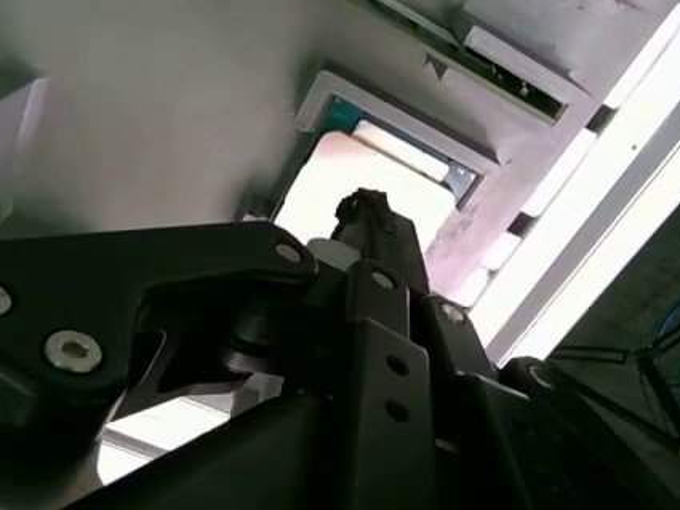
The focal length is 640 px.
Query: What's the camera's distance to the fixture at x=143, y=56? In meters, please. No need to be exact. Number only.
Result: 0.18
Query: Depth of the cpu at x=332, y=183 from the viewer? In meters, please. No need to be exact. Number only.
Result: 0.18
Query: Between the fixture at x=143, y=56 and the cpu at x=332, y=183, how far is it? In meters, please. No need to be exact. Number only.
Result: 0.06
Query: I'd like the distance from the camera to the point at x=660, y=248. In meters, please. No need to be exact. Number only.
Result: 1.15
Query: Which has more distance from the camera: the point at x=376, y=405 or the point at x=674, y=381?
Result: point at x=674, y=381
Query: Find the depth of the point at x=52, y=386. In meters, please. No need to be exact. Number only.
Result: 0.07
